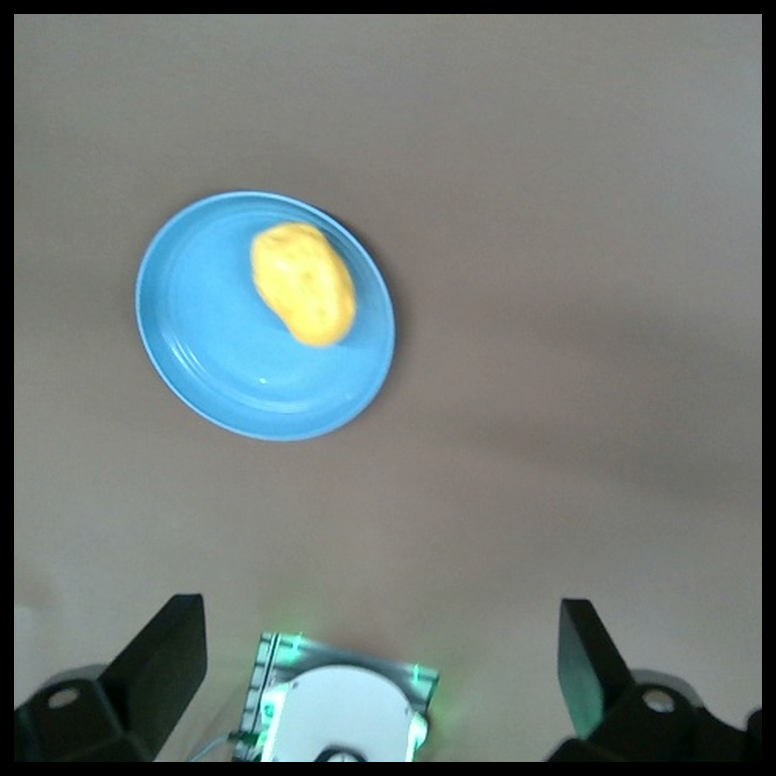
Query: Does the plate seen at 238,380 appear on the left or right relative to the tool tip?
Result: Left for the plate seen at 238,380.
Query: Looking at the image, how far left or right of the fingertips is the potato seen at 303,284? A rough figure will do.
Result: 0.07 m to the left or so.
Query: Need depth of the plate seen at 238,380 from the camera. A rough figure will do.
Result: About 0.50 m.
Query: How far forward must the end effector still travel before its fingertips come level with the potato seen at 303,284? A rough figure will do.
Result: 0.26 m.
